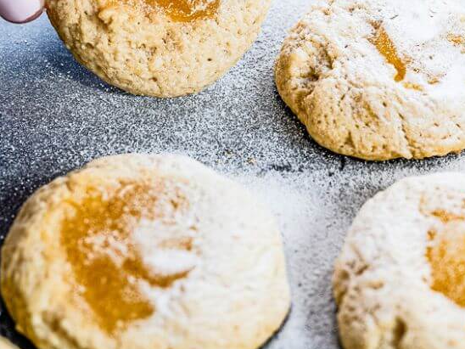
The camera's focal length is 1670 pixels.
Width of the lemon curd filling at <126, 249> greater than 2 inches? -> no
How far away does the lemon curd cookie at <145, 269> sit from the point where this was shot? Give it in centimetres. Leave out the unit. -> 36.8
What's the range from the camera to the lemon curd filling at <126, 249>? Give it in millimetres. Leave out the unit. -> 372
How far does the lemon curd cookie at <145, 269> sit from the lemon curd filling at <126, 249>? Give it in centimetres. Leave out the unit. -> 0.7
